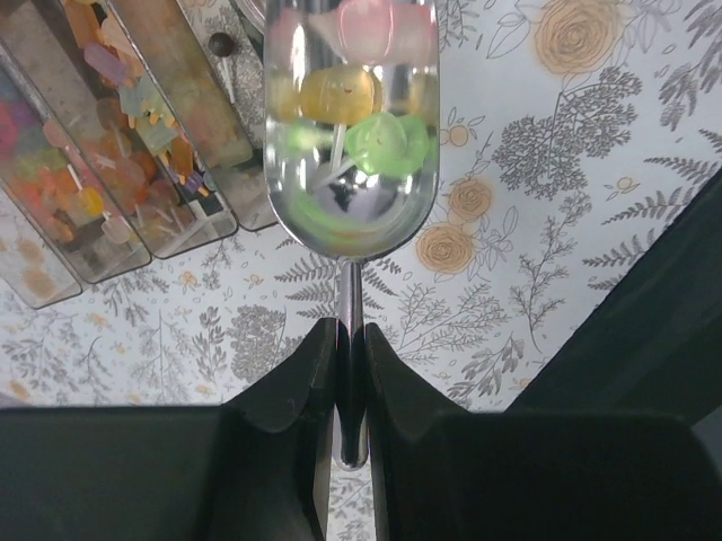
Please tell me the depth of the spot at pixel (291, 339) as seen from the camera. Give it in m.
0.400 meters, roughly.
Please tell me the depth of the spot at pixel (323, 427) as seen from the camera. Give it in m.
0.093 meters, roughly.
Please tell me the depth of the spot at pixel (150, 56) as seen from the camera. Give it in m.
0.291 meters, roughly.
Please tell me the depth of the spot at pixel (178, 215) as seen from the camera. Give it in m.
0.356 meters, roughly.
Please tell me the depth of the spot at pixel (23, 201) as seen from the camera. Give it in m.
0.387 meters, roughly.
